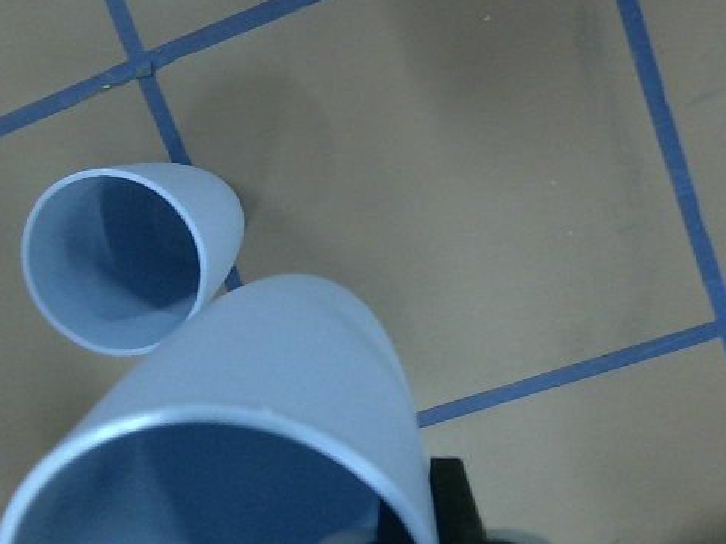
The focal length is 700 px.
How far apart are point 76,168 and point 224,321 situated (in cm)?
26.3

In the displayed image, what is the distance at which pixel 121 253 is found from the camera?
35.3 centimetres

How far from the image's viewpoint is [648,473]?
0.399m

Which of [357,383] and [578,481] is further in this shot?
[578,481]

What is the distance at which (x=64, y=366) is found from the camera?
1.385 feet

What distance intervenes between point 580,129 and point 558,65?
0.034 meters

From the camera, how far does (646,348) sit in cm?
38.0

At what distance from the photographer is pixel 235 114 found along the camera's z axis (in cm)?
37.0

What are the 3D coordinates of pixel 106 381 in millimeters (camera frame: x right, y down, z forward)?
(-152, 65, 421)

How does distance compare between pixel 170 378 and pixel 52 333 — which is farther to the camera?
pixel 52 333

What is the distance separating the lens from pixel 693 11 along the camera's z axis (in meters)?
0.333

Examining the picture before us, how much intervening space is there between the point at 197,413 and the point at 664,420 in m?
0.336

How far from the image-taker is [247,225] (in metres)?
0.386

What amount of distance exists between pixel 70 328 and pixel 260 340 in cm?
18.0

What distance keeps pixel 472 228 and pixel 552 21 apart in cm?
11.1

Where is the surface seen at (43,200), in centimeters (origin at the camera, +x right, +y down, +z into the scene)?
(-12.6, -2.8, 27.7)

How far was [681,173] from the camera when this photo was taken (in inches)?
13.93

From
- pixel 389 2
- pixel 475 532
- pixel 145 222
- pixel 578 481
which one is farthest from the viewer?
pixel 578 481

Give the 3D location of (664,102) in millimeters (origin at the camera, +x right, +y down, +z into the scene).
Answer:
(150, -85, 346)

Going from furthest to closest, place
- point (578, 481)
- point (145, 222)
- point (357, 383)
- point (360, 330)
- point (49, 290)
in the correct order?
1. point (578, 481)
2. point (145, 222)
3. point (49, 290)
4. point (360, 330)
5. point (357, 383)

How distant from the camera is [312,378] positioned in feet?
0.461

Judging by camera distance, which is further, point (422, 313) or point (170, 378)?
point (422, 313)

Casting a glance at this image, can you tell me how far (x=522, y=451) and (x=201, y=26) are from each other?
0.954ft
